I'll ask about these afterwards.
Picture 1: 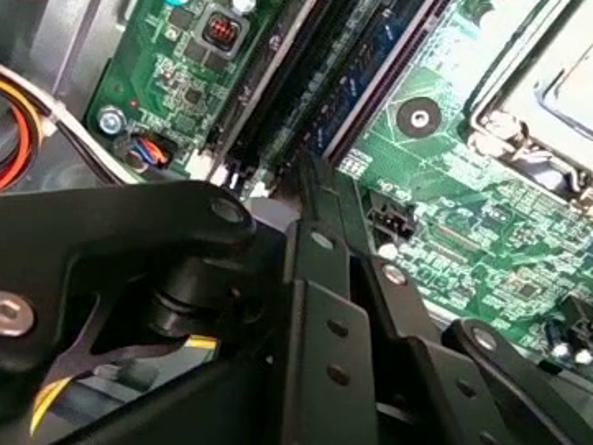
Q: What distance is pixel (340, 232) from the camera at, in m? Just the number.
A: 0.139
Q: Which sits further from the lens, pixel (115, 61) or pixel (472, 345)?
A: pixel (115, 61)
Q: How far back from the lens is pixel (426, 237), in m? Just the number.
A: 0.201
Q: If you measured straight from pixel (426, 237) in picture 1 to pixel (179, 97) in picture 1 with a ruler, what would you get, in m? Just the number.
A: 0.085
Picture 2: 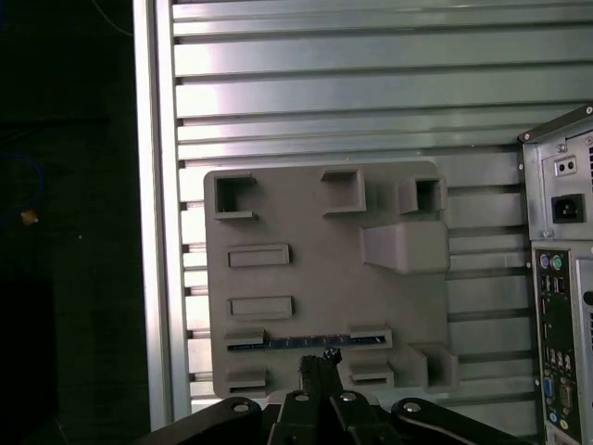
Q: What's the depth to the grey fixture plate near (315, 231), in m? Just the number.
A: 0.337
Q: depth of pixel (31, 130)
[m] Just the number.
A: 1.139
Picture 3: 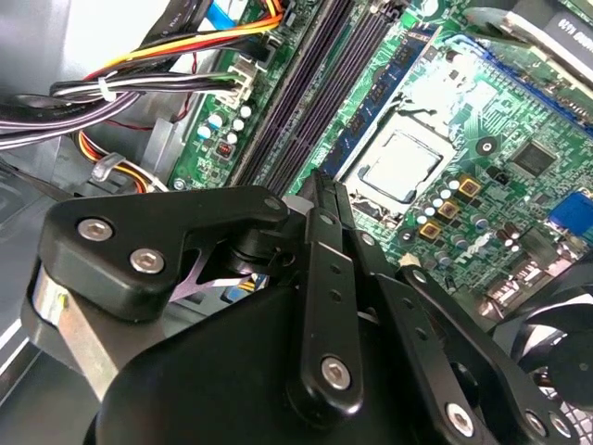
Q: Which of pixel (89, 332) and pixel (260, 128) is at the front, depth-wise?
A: pixel (89, 332)
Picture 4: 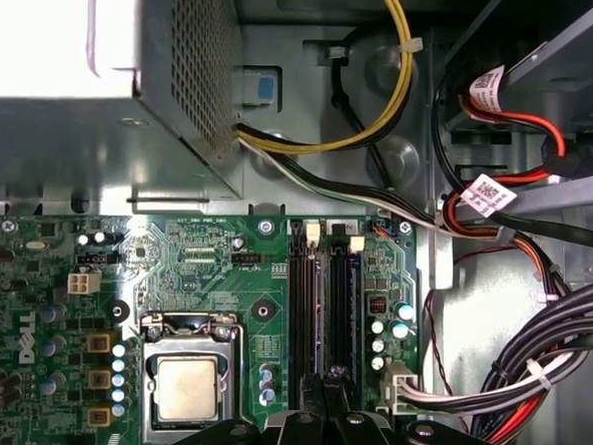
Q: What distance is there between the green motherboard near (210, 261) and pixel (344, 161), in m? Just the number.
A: 0.090
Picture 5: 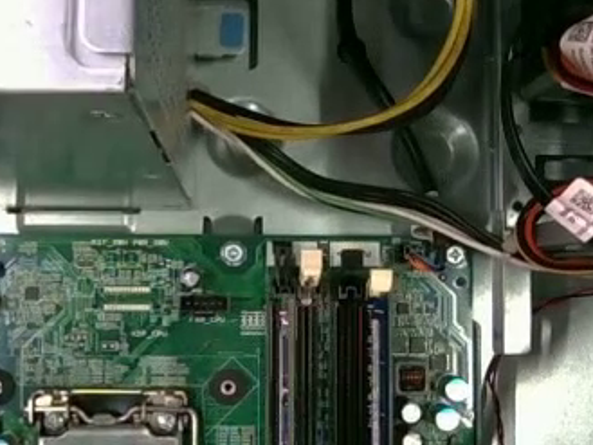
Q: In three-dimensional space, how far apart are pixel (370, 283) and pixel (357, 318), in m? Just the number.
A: 0.012
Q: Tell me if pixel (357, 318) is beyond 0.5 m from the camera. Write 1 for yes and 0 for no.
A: 0
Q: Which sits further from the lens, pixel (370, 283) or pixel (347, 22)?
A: pixel (347, 22)
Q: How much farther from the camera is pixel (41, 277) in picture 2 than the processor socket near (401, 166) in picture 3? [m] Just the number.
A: 0.919
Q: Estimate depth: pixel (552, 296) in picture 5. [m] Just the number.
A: 0.255
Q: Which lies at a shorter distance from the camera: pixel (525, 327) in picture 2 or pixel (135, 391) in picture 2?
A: pixel (525, 327) in picture 2
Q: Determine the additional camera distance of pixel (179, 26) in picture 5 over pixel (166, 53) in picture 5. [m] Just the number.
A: 0.037
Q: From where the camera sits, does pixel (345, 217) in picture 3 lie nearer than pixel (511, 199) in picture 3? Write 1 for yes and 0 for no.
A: 1
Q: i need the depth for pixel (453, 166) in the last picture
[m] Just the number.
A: 0.253
